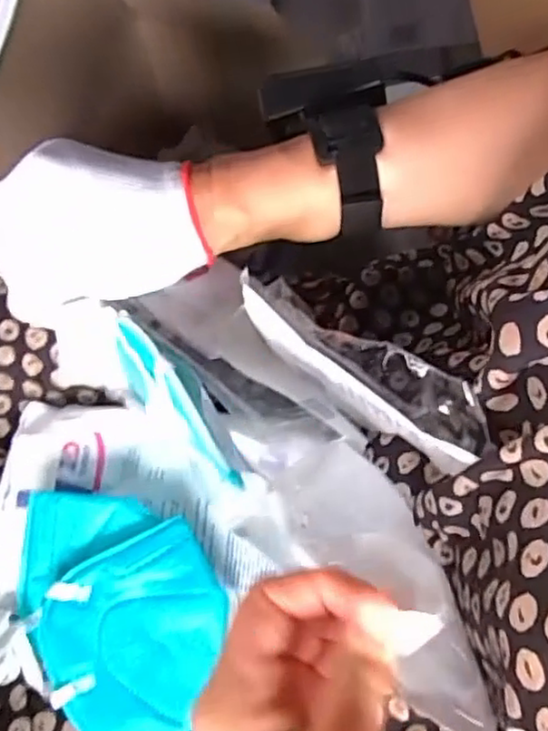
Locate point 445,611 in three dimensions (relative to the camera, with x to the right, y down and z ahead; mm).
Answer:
(61, 88, 228)

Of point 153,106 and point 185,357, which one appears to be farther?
point 153,106

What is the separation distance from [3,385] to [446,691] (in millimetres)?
332

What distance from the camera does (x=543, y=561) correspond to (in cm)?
21.3

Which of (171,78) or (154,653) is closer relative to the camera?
(154,653)

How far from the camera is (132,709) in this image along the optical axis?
14.91 inches

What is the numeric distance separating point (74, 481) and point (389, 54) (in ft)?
3.179

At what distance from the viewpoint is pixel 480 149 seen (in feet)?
1.088

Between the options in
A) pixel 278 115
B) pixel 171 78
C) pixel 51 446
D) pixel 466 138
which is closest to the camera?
pixel 466 138

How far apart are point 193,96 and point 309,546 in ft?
2.082

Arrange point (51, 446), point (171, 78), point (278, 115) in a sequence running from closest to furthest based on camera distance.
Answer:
1. point (278, 115)
2. point (51, 446)
3. point (171, 78)

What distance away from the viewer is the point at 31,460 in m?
0.433

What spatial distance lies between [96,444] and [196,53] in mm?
507

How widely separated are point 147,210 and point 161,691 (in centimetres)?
26.5

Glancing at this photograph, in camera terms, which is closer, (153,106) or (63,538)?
(63,538)

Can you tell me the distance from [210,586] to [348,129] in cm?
26.2

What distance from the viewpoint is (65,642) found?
387mm

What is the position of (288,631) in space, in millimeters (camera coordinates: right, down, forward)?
(6, 95, 234)

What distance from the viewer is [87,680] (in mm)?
383

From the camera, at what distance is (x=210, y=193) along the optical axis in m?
0.343

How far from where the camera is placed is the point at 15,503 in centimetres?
42.6

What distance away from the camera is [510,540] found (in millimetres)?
238

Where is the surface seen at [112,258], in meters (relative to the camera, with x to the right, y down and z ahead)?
(-0.079, -0.053, 0.343)
